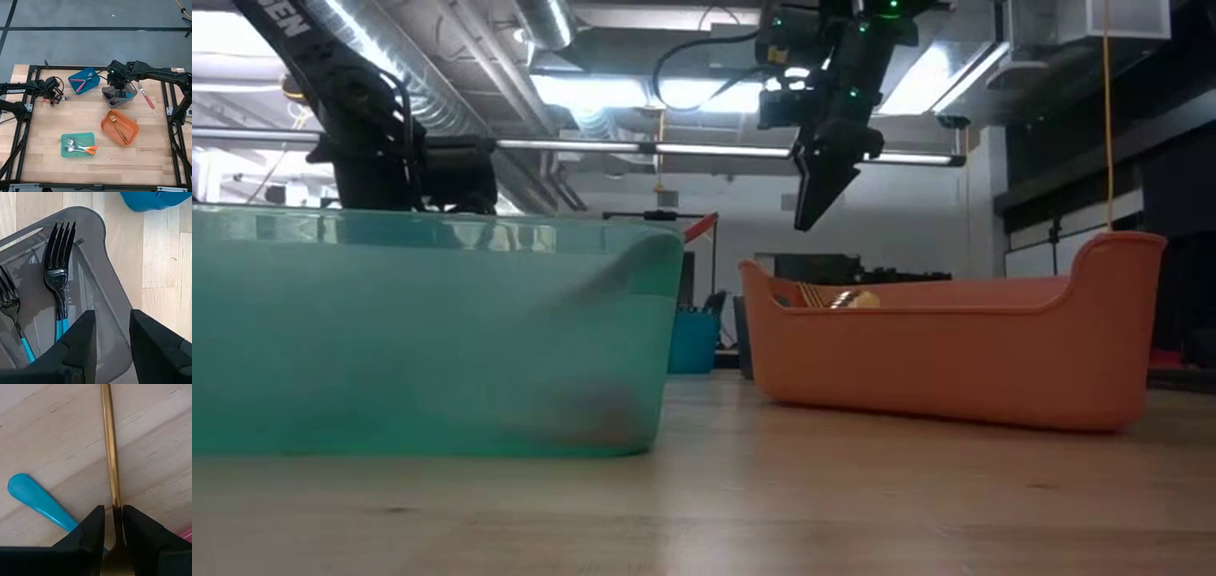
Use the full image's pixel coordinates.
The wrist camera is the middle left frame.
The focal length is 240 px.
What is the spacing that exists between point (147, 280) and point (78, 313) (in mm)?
93

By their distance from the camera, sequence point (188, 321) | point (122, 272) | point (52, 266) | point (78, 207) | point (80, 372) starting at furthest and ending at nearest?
point (188, 321), point (122, 272), point (78, 207), point (52, 266), point (80, 372)

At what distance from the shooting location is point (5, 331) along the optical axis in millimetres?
245

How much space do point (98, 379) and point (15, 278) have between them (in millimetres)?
149

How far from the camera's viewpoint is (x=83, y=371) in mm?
63

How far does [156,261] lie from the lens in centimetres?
28.7

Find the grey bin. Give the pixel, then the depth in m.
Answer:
(31, 293), 0.247 m

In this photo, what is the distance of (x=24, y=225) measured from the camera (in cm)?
24.4

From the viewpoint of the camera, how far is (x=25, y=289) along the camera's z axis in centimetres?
24.6

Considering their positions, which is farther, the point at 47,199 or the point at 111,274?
the point at 111,274

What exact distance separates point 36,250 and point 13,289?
0.152 feet

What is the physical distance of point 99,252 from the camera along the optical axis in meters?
0.266

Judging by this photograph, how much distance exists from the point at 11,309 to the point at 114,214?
153mm

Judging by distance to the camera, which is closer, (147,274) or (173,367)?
(173,367)

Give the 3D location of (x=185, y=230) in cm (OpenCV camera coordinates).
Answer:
(11.0, -7.0, 29.5)

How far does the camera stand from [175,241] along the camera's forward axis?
0.292 metres

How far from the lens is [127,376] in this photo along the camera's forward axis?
0.278 m

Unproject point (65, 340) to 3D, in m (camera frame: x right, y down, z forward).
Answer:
(-0.010, 0.017, 0.076)
